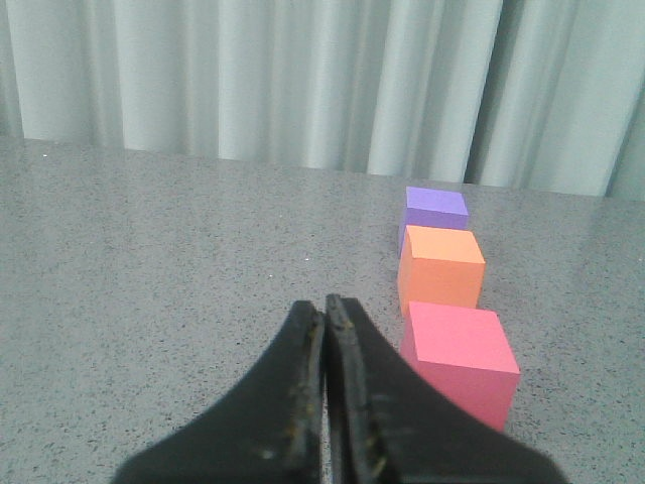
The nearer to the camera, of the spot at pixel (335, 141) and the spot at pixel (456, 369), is the spot at pixel (456, 369).
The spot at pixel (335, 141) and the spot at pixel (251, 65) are 165 mm apart.
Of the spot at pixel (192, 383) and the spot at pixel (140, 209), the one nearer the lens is the spot at pixel (192, 383).
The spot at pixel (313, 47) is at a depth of 688 mm.
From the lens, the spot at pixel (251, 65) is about 708 mm away.
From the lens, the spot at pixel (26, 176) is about 631 mm away.
